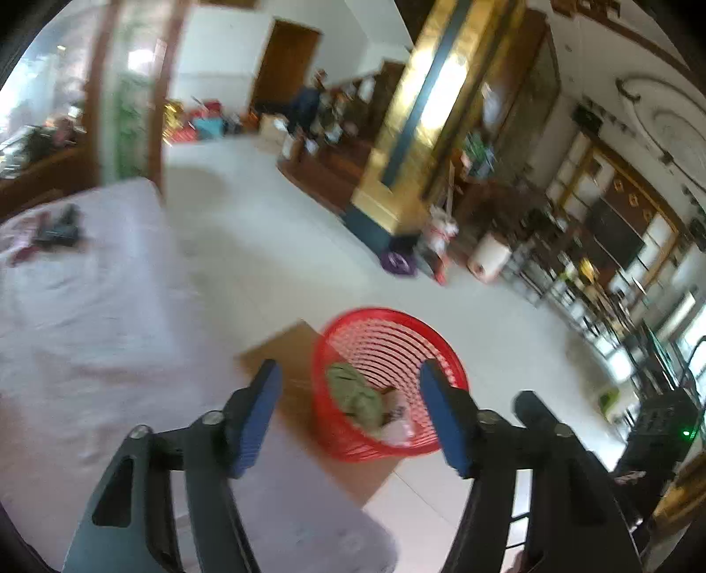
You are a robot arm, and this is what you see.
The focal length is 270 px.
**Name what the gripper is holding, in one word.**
Nothing

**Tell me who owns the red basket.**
Can't tell from the photo.

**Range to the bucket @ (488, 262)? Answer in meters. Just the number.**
2.29

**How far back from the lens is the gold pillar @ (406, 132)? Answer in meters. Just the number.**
1.55

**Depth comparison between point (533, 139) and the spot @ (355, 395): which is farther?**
point (533, 139)

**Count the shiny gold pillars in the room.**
There is one shiny gold pillar.

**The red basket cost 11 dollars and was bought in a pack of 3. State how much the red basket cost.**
The red basket cost 11 dollars.

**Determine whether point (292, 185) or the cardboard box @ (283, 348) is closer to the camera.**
cardboard box @ (283, 348)

